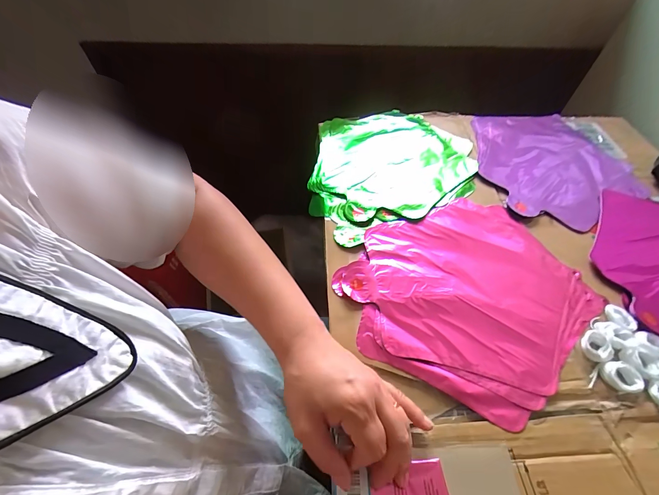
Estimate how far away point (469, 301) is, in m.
0.347
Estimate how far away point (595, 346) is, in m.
0.296
